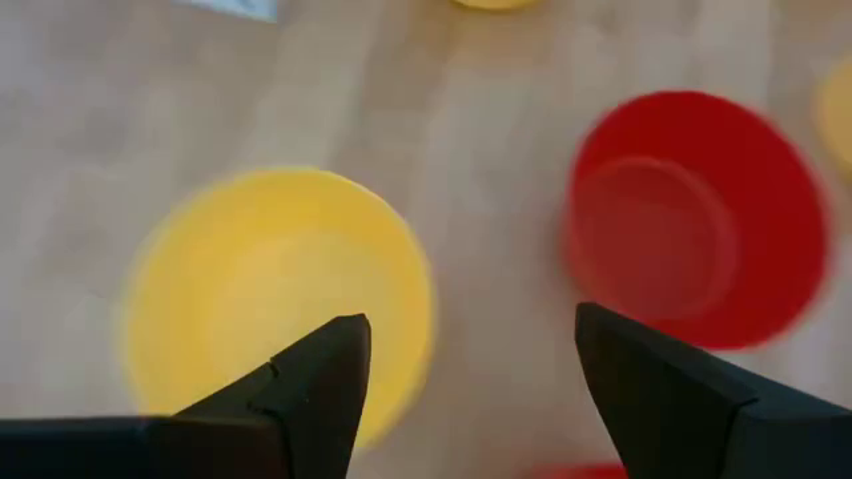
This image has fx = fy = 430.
Would panning the wrist camera slightly left bring the yellow mini bowl at (272,300) nearer the image centre? yes
If this photo were cut into a left photo and a right photo, which one, right or left, would the yellow mini bowl at (272,300) mostly fit into? left
